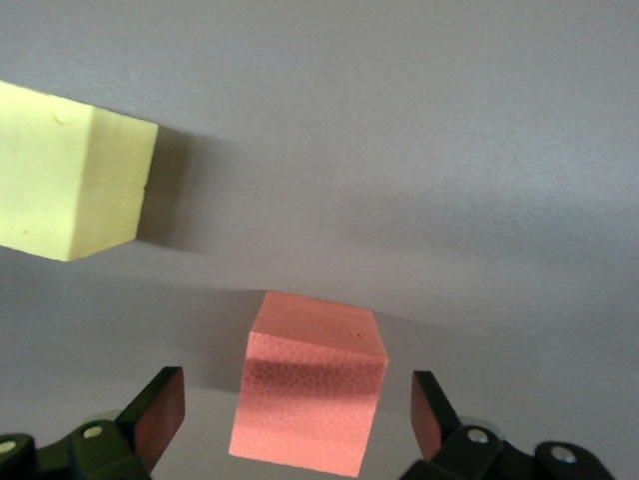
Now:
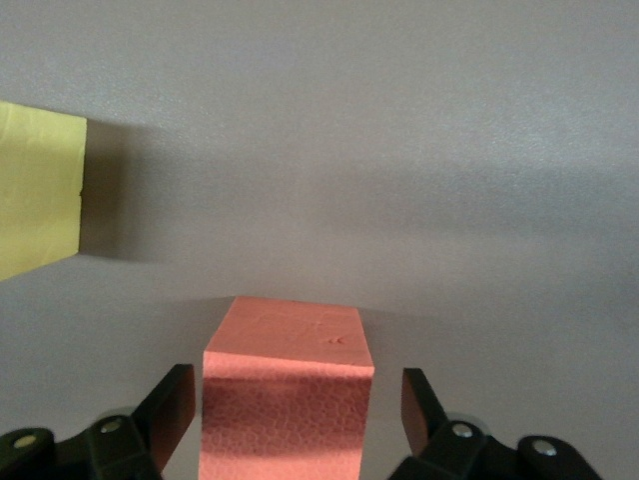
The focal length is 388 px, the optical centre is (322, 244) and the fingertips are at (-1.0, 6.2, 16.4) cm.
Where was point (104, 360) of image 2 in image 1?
[145, 334]
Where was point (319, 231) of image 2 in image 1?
[346, 241]
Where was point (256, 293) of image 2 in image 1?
[285, 289]
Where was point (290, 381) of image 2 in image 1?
[318, 363]
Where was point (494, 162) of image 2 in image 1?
[502, 197]
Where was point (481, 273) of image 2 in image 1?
[481, 291]
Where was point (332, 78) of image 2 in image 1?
[372, 112]
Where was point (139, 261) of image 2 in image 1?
[187, 251]
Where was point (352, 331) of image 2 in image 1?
[369, 328]
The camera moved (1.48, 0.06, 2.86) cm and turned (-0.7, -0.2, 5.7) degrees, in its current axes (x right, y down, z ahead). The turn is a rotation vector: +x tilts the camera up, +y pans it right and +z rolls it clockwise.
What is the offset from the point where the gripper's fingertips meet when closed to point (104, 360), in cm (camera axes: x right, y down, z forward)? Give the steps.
Match in image 1: (145, 334)
Lens distortion: small
Without the rotation = (145, 334) rotated by (0.7, 0.2, -5.7) degrees = (157, 346)
Disparity in x = 157 - 104 = 53 px
Pixels from centre = 157 - 322 = -165 px
Depth = (focal length * move right - pixels from centre * move ahead) / disparity = (388 * 1.48 - (-165) * 2.86) / 53 = (574.24 - (-471.9)) / 53 = 1046.14 / 53 = 19.7 cm
Right of the camera: about -11.2 cm
Down from the camera: about 6.0 cm
Offset = (right, down, depth) - fingertips = (-11.2, 6.0, 19.7) - (-1.0, 6.2, 16.4) = (-10.2, -0.2, 3.3) cm
Between the fingers? no
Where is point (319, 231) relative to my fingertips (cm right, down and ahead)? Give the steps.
Match in image 1: (346, 241)
Lens distortion: small
Without the rotation = (346, 241) rotated by (0.7, 0.2, -5.7) degrees = (347, 234)
Disparity in x = 347 - 319 = 28 px
Pixels from centre = 347 - 322 = 25 px
Depth = (focal length * move right - pixels from centre * move ahead) / disparity = (388 * 1.48 - 25 * 2.86) / 28 = (574.24 - 71.5) / 28 = 502.74 / 28 = 18.0 cm
Right of the camera = (x - centre x) * depth / focal length = (319 - 322) * 18.0 / 388 = -0.1 cm
Down from the camera = (y - centre y) * depth / focal length = (231 - 244) * 18.0 / 388 = -0.6 cm
Offset = (right, down, depth) - fingertips = (-0.1, -0.6, 18.0) - (-1.0, 6.2, 16.4) = (0.9, -6.8, 1.6) cm
Between the fingers? no
